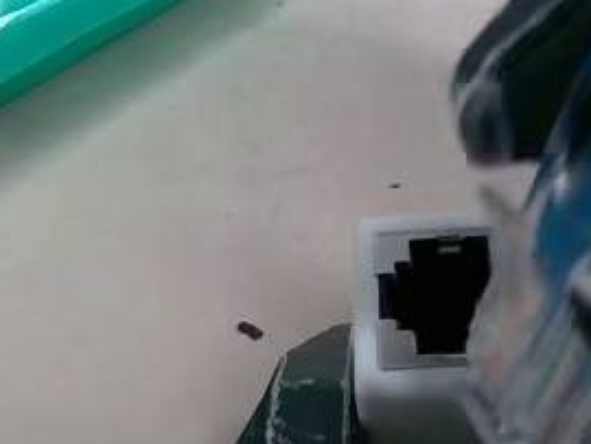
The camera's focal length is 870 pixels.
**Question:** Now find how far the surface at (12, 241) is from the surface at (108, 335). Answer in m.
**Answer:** 0.024 m

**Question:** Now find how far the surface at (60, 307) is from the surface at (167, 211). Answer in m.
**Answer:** 0.024 m

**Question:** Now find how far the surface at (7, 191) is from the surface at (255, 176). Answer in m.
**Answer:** 0.038 m

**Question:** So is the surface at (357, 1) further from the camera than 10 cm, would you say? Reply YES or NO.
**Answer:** YES

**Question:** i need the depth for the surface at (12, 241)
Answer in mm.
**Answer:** 126 mm

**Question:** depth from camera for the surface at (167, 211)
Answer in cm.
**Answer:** 13.2 cm

